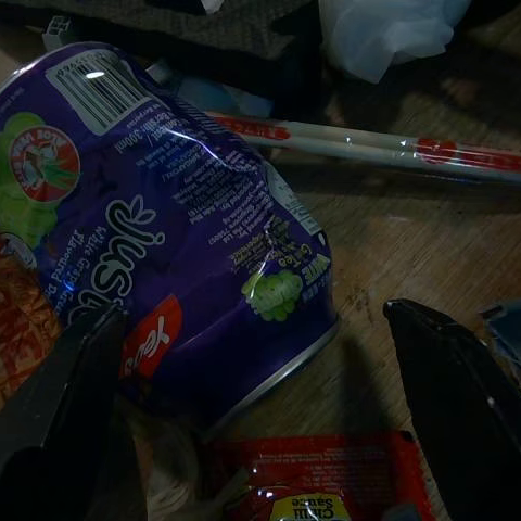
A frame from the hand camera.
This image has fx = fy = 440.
### Tell me how wide the purple can is. No need to be exact.
around 7 centimetres

### Measure longest side of the purple can. No need to be exact.
around 10 centimetres

### Compute the depth of the purple can in camera coordinates. No need to be exact.
around 11 centimetres

